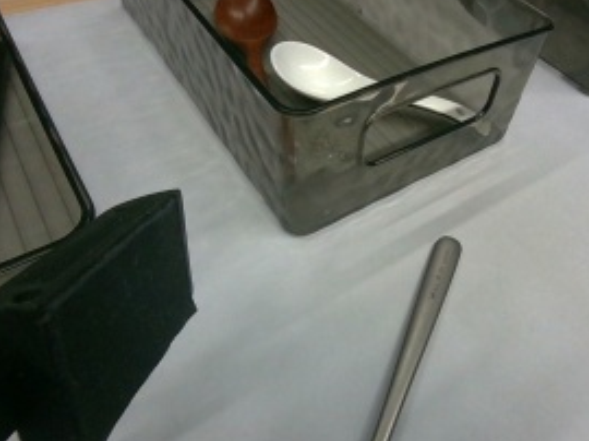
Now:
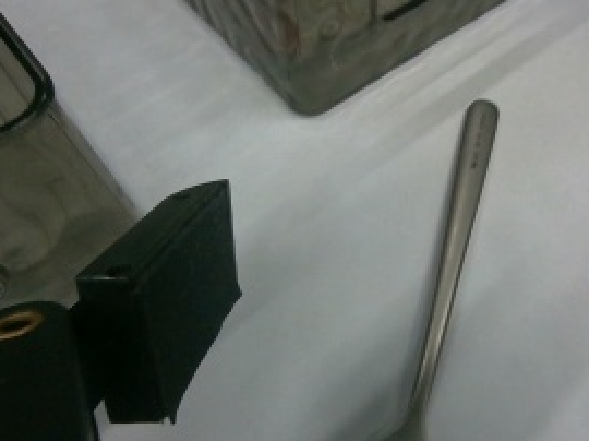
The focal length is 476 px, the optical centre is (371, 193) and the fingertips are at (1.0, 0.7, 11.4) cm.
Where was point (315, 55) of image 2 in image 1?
[308, 185]
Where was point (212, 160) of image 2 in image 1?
[208, 266]
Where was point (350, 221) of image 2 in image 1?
[317, 335]
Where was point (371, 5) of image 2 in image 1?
[358, 155]
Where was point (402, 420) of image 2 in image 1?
out of view
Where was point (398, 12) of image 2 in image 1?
[381, 159]
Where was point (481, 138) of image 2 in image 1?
[442, 272]
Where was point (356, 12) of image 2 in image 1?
[345, 159]
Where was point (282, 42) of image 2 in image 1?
[280, 176]
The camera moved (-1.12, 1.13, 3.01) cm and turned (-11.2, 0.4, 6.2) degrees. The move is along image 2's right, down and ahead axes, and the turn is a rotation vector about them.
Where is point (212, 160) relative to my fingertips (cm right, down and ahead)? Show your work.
Same point in image 1: (208, 266)
Lens distortion: small
With the camera's turn undone = (208, 266) rotated by (11.2, -0.4, -6.2) degrees = (210, 190)
Disparity in y = 190 - 160 = 30 px
Pixels from centre = 190 - 193 = -3 px
Depth = (focal length * move down - pixels from centre * move ahead) / disparity = (476 * 1.13 - (-3) * 3.01) / 30 = (537.88 - (-9.03)) / 30 = 546.91 / 30 = 18.2 cm
Right of the camera = (x - centre x) * depth / focal length = (212 - 371) * 18.2 / 476 = -6.1 cm
Down from the camera = (y - centre y) * depth / focal length = (160 - 193) * 18.2 / 476 = -1.3 cm
Offset = (right, down, depth) - fingertips = (-6.1, -1.3, 18.2) - (1.0, 0.7, 11.4) = (-7.1, -2.0, 6.8) cm
Between the fingers? no
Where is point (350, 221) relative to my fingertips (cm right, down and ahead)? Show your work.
Same point in image 1: (317, 335)
Lens distortion: small
With the camera's turn undone = (317, 335) rotated by (11.2, -0.4, -6.2) degrees = (326, 243)
Disparity in x = 326 - 350 = -24 px
Pixels from centre = 326 - 371 = -45 px
Depth = (focal length * move right - pixels from centre * move ahead) / disparity = (476 * (-1.12) - (-45) * 3.01) / (-24) = (-533.12 - (-135.45)) / (-24) = -397.67 / (-24) = 16.6 cm
Right of the camera = (x - centre x) * depth / focal length = (350 - 371) * 16.6 / 476 = -0.7 cm
Down from the camera = (y - centre y) * depth / focal length = (221 - 193) * 16.6 / 476 = 1.0 cm
Offset = (right, down, depth) - fingertips = (-0.7, 1.0, 16.6) - (1.0, 0.7, 11.4) = (-1.7, 0.3, 5.2) cm
Between the fingers? no
